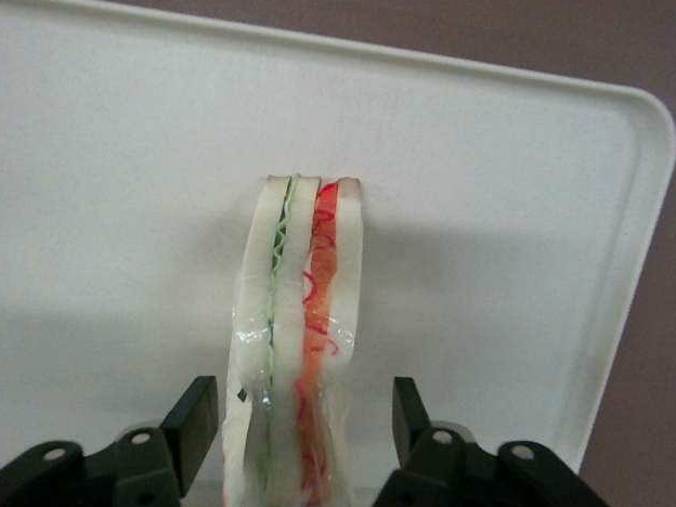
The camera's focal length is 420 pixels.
Prompt: What distance is the surface at x=652, y=171 from the camera at? No need to be exact.
Response: Roughly 9 in from the viewpoint.

Prompt: How far does the surface at x=608, y=268 lie from the point of view of this shot? No need to be exact.
Response: The camera is 9 in from the surface at x=608, y=268.

Prompt: Please report the distance between the lens and the tray at pixel x=119, y=187. No need to be exact.
Response: The tray at pixel x=119, y=187 sits about 8 in away.

Prompt: What's the camera's distance to the surface at x=171, y=262? No need to be exact.
Response: Close to 8 in.

